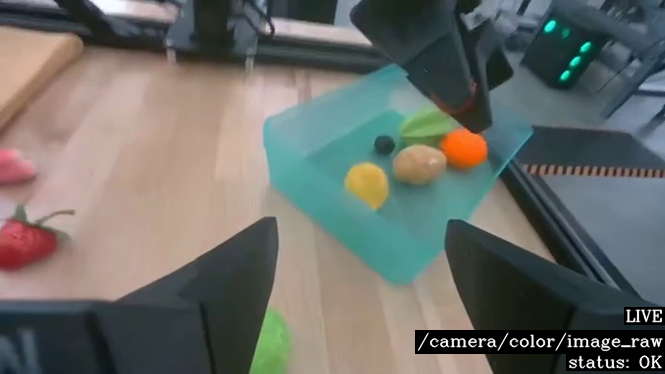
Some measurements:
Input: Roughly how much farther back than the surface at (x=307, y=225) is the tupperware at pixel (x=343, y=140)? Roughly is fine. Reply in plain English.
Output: 94 mm behind.
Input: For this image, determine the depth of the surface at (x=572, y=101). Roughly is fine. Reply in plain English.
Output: Its depth is about 2594 mm.
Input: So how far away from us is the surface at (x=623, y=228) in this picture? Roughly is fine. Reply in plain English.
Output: The camera is 1675 mm from the surface at (x=623, y=228).
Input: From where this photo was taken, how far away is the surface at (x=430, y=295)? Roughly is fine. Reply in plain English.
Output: Roughly 287 mm.
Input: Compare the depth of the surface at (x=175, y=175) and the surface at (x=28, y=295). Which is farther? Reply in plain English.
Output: My answer is the surface at (x=175, y=175).
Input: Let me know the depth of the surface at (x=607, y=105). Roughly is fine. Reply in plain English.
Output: Somewhere near 2595 mm.
